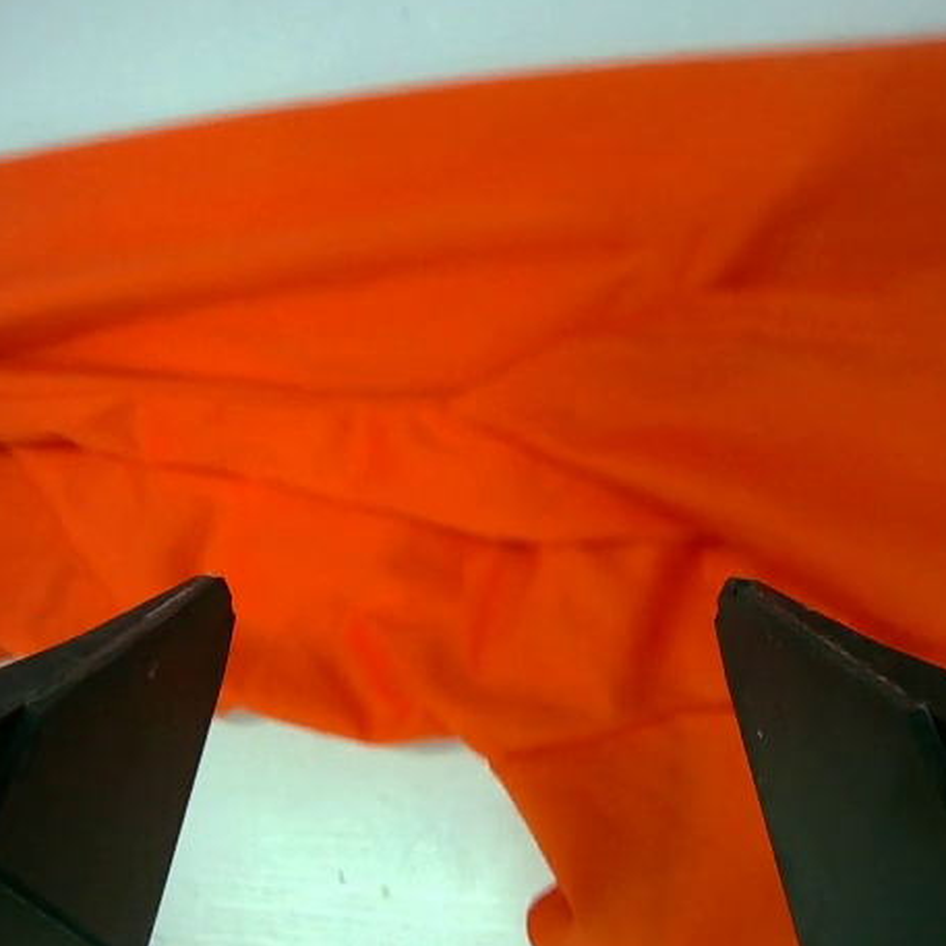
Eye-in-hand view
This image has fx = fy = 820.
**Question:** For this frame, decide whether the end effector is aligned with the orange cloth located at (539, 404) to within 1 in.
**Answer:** No

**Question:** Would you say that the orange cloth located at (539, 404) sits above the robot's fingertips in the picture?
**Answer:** Yes

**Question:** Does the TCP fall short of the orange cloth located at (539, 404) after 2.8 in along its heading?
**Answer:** Yes

